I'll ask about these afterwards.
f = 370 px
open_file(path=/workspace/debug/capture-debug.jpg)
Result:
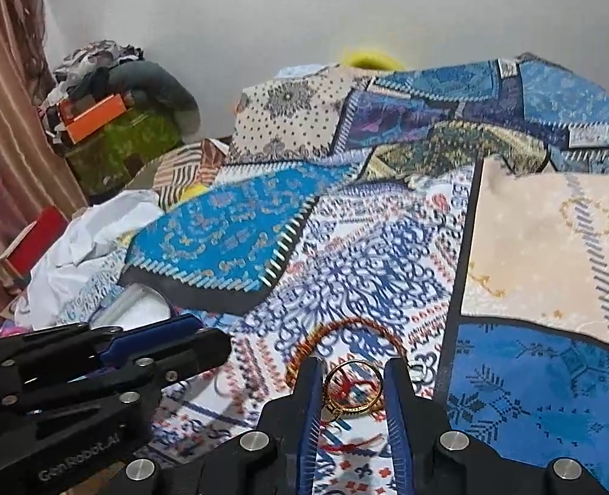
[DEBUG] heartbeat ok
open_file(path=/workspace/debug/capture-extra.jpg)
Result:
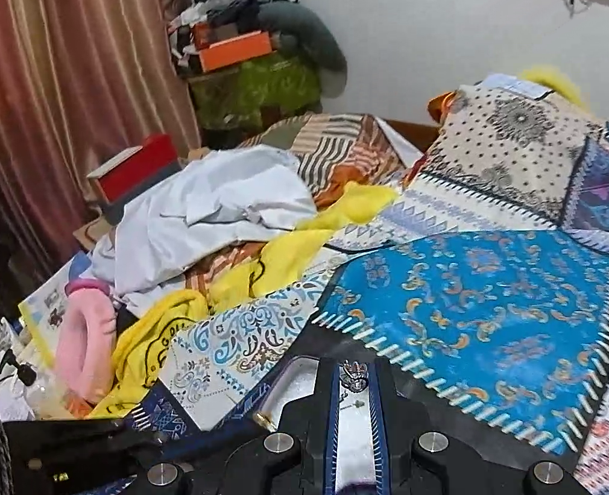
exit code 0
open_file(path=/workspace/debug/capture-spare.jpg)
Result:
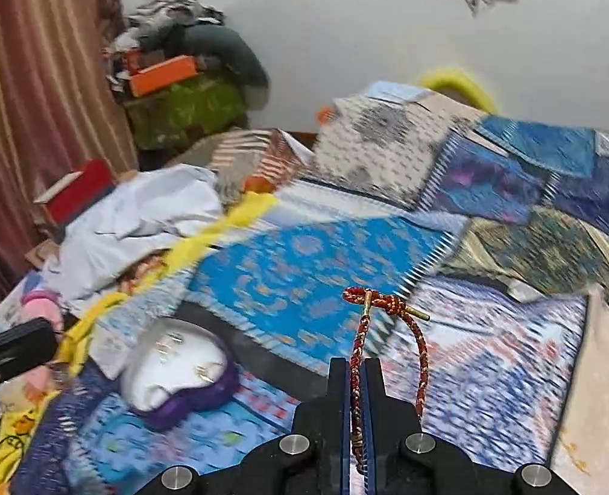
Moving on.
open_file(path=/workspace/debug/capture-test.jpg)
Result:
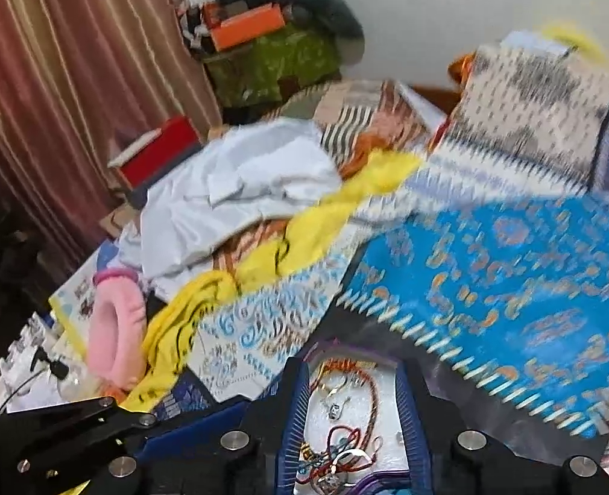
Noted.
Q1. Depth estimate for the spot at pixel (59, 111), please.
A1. Approx. 125.3 centimeters.

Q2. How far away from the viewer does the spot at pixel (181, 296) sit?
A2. Approx. 56.0 centimeters.

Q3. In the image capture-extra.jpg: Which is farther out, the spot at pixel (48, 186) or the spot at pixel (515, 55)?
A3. The spot at pixel (48, 186).

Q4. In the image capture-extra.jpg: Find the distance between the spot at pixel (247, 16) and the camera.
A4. Approx. 127.1 centimeters.

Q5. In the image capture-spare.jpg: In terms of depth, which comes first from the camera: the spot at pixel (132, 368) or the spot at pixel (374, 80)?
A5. The spot at pixel (132, 368).

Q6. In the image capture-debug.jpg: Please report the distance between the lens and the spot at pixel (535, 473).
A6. Approx. 5.7 centimeters.

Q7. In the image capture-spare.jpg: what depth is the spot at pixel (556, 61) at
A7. Approx. 97.8 centimeters.

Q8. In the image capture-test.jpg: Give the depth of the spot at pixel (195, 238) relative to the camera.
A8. Approx. 65.0 centimeters.

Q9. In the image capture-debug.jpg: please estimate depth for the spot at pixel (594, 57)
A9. Approx. 96.9 centimeters.

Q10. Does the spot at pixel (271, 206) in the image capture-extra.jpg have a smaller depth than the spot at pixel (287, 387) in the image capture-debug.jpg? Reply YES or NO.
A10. NO.

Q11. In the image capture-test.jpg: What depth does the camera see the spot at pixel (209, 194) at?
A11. Approx. 71.1 centimeters.

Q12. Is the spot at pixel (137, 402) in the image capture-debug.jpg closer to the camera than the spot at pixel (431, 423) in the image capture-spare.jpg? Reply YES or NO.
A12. YES.

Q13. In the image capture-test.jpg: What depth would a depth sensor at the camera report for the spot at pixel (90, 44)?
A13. Approx. 127.1 centimeters.

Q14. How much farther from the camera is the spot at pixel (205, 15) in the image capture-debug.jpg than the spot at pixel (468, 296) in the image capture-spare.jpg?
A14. 109.4 centimeters.

